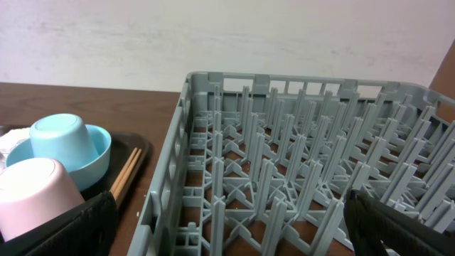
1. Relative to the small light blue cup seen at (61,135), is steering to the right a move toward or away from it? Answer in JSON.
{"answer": "away from"}
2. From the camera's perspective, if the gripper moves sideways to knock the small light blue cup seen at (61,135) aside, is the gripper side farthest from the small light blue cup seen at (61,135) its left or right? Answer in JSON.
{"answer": "right"}
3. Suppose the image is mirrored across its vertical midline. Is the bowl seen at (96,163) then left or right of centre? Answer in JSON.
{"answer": "right"}
